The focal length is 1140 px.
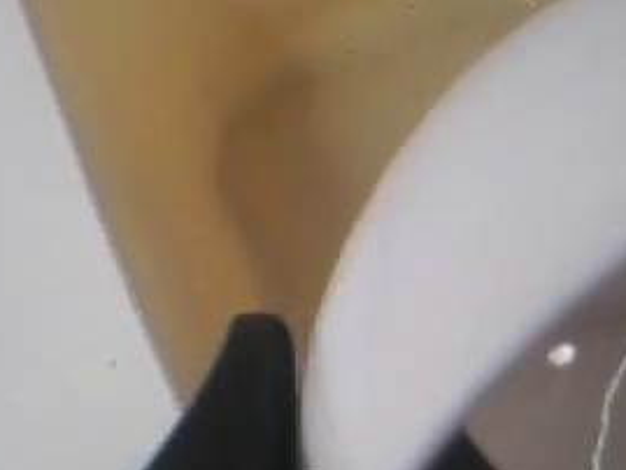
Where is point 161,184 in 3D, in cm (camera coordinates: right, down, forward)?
(-4.2, -1.4, 31.7)

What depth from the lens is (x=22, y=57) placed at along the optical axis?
17.48 inches

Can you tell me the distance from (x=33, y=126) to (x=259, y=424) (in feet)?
1.166

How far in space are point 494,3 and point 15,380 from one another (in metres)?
0.209

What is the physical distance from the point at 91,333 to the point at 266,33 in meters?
0.119

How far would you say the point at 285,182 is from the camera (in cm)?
38.9

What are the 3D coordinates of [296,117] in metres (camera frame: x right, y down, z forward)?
(-0.006, -0.041, 0.399)

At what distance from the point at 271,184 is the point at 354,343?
0.294m

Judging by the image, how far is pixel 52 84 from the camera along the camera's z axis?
0.837 feet

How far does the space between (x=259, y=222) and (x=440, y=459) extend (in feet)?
0.975

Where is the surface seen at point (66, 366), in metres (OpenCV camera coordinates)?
(-0.081, 0.043, 0.385)

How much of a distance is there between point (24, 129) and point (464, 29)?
169 millimetres

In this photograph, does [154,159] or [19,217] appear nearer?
[154,159]

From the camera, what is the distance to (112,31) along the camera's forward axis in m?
0.320

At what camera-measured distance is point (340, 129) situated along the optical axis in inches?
15.56

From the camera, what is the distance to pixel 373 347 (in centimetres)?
9.3

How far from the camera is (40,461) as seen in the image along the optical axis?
372mm

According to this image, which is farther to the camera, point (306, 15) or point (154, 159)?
point (306, 15)

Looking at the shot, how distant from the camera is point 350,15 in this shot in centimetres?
40.9

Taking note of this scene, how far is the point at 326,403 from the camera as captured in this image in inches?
3.88
